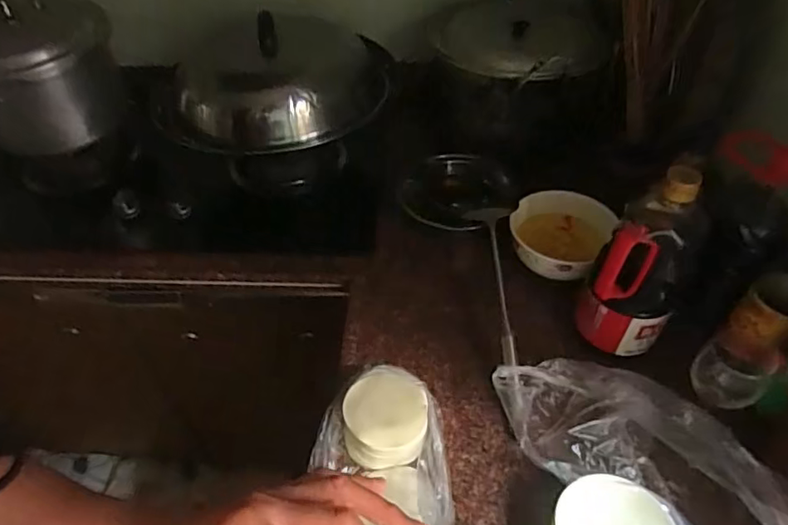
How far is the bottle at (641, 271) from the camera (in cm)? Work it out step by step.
Endpoints: (695, 167), (597, 349)
Real size ≈ 23.0 cm
Size in pixels = √((695 − 597)² + (349 − 167)²) = 207 px
Focal length ≈ 530 px
Depth = focal length × real size ÷ size in pixels = 530 × 23.0 ÷ 207 = 58.9 cm
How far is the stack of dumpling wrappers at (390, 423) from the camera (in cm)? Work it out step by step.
Endpoints: (385, 365), (385, 469)
Real size ≈ 11.6 cm
Size in pixels = 469 − 365 = 104 px
Depth = focal length × real size ÷ size in pixels = 530 × 11.6 ÷ 104 = 59.1 cm
